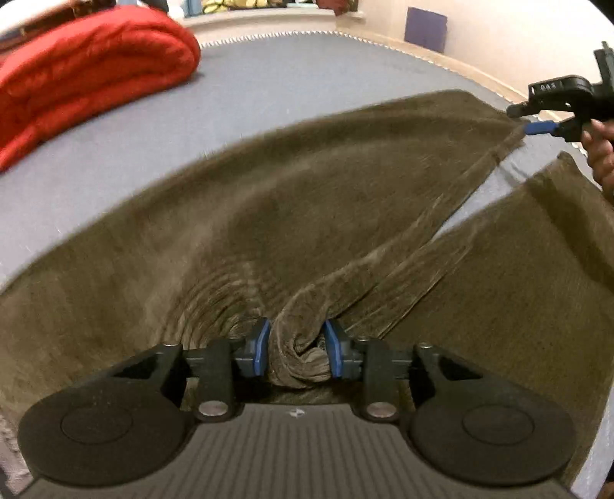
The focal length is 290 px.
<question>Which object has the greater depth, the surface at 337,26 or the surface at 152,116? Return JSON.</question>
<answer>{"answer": "surface at 337,26"}</answer>
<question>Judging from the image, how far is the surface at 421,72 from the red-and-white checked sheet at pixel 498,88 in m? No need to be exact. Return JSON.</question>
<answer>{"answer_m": null}</answer>
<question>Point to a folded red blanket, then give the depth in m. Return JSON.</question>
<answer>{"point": [88, 69], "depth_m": 0.37}</answer>
